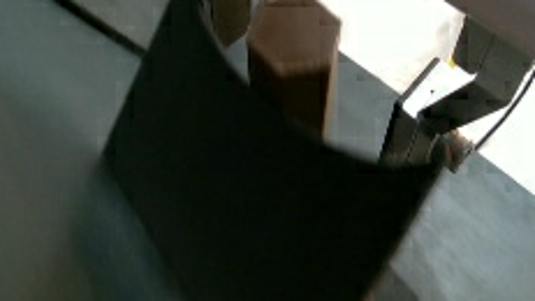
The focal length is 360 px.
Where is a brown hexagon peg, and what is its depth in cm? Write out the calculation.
Pixel: (292, 40)
Endpoints: (249, 59), (336, 66)
Size in the image = √((336 - 249)² + (66 - 59)²) = 87 px
True size ≈ 2.9 cm
Depth = focal length × true size / size in the image = 360 × 2.9 / 87 = 12.0 cm
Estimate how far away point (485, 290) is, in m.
0.310
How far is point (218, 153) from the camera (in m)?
0.126
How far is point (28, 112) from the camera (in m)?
0.144
